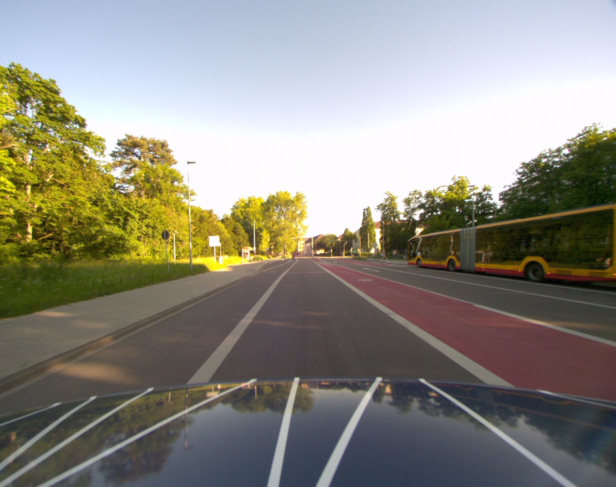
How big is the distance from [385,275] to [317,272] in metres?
5.46

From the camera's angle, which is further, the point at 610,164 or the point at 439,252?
the point at 610,164

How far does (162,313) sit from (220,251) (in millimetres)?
73358

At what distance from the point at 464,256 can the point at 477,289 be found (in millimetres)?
7967

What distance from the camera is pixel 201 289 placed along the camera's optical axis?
11.2 metres

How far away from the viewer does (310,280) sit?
14695mm

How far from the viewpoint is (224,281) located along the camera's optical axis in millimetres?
14515

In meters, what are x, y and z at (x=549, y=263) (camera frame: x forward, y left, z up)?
(11.56, -10.89, -0.96)

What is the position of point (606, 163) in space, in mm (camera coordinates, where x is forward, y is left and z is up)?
(33761, -38197, 10122)

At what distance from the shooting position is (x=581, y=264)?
1021 cm

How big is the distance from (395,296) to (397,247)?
51.1 m

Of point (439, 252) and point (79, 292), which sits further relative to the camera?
point (439, 252)

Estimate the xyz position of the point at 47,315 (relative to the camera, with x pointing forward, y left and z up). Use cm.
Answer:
(639, 732, -200)

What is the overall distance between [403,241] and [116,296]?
56108mm

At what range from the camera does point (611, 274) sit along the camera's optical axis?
9323 mm

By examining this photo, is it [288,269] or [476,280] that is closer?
[476,280]

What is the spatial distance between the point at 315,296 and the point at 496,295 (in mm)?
6532

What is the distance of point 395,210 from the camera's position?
63.6 meters

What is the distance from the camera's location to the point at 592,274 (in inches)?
389

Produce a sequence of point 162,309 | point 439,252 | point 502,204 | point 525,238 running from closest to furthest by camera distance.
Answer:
point 162,309
point 525,238
point 439,252
point 502,204

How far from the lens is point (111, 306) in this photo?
24.7 feet

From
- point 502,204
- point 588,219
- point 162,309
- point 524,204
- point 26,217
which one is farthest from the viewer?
point 502,204

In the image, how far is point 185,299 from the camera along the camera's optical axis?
8.72 meters
